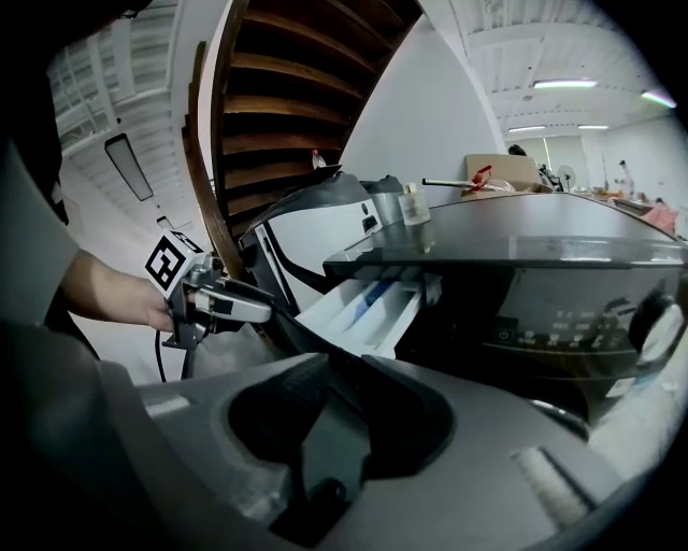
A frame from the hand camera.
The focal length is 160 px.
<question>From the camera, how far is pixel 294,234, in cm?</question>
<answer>56.2</answer>
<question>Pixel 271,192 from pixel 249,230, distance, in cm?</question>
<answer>106.2</answer>
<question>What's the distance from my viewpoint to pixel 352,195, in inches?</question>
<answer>23.9</answer>
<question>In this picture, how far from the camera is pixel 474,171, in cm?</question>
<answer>90.2</answer>
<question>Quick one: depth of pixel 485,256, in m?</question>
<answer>0.127</answer>
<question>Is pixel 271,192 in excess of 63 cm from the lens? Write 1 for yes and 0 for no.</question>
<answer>1</answer>
